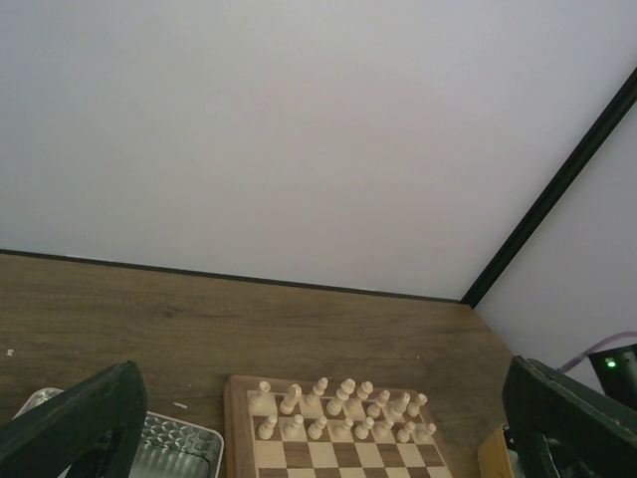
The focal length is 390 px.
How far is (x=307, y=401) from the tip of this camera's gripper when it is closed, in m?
0.413

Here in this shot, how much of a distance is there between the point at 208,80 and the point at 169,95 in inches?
2.11

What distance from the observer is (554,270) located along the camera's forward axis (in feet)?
2.838

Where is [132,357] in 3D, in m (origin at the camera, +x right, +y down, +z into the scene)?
(-0.224, 0.135, 0.457)

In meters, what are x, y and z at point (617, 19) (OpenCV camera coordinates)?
(0.523, -0.395, 0.685)

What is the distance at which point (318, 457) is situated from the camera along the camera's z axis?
0.422 meters

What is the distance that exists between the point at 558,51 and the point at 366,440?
0.716 metres

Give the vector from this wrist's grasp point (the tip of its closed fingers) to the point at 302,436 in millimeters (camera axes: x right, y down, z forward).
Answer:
(-24, 183, 340)

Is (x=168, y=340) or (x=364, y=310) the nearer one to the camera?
(x=168, y=340)

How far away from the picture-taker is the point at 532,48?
0.660 meters

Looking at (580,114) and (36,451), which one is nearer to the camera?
(36,451)

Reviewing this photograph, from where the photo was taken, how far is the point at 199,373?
1.566 feet

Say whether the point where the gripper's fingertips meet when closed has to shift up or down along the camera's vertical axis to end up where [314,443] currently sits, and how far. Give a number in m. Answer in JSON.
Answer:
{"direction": "down", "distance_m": 0.191}

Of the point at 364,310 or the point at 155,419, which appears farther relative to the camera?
the point at 364,310

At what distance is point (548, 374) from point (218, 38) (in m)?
0.523

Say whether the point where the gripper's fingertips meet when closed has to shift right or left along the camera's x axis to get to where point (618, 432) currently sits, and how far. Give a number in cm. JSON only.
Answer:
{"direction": "right", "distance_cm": 4.5}

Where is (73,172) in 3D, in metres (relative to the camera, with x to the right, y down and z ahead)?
(-0.331, -0.092, 0.512)

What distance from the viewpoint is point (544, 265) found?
2.911 feet

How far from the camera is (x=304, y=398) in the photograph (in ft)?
1.583

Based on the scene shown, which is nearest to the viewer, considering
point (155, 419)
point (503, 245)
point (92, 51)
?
point (155, 419)

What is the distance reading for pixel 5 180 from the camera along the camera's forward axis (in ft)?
1.603

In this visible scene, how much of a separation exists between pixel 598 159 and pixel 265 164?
2.342 feet

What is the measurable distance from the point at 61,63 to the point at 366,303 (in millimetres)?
611

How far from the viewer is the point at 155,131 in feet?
1.707

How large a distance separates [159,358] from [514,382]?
1.524 ft

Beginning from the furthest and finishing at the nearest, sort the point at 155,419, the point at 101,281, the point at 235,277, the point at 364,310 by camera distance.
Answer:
the point at 364,310, the point at 235,277, the point at 101,281, the point at 155,419

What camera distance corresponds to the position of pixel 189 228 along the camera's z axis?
2.039ft
